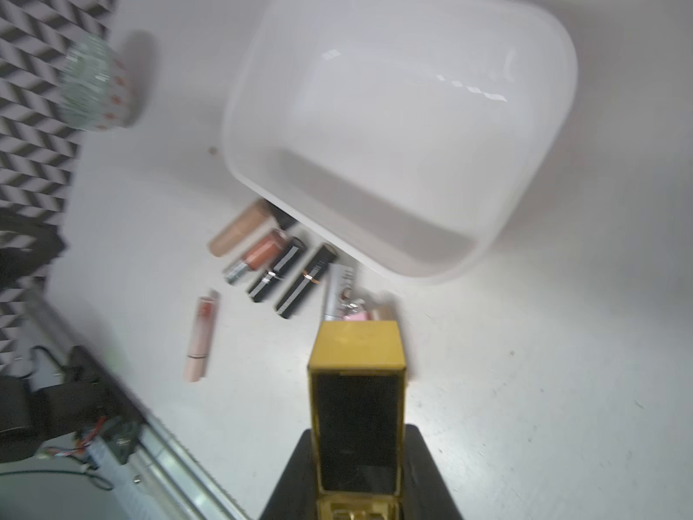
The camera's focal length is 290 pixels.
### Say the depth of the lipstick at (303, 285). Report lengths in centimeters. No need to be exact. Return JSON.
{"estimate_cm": 27}

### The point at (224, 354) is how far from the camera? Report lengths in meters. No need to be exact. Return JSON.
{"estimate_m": 0.32}

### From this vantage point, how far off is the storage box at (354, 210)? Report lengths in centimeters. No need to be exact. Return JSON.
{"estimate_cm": 27}

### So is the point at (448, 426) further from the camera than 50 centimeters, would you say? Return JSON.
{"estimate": false}

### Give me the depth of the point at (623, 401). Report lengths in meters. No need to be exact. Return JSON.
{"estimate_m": 0.18}

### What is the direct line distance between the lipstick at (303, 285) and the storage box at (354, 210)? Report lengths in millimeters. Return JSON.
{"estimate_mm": 81}

